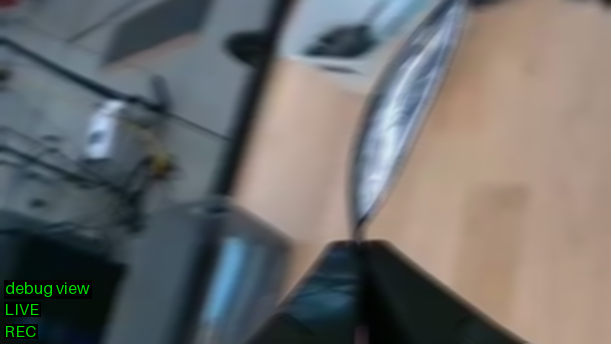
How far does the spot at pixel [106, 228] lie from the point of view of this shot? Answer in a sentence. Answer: The estimated depth of the spot at pixel [106, 228] from the camera is 9.1 feet.
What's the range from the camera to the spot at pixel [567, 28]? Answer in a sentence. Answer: The distance from the camera to the spot at pixel [567, 28] is 1.3 feet.
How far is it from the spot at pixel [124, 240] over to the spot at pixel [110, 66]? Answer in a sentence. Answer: The real-world distance between the spot at pixel [124, 240] and the spot at pixel [110, 66] is approximately 5.5 feet.
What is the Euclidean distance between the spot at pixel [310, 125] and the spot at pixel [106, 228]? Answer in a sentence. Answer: In the real scene, the spot at pixel [310, 125] and the spot at pixel [106, 228] are separated by 8.0 feet, point to point.
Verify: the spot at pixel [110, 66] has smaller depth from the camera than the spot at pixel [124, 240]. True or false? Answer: false
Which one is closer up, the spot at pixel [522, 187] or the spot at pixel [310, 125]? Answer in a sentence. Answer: Of the spot at pixel [522, 187] and the spot at pixel [310, 125], nearest the camera position is the spot at pixel [522, 187].
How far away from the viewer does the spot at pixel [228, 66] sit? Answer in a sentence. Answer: From where the picture was taken, the spot at pixel [228, 66] is about 8.5 feet away.
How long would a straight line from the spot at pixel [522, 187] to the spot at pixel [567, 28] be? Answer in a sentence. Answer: Measured in 3D, the distance from the spot at pixel [522, 187] to the spot at pixel [567, 28] is 0.4 feet.
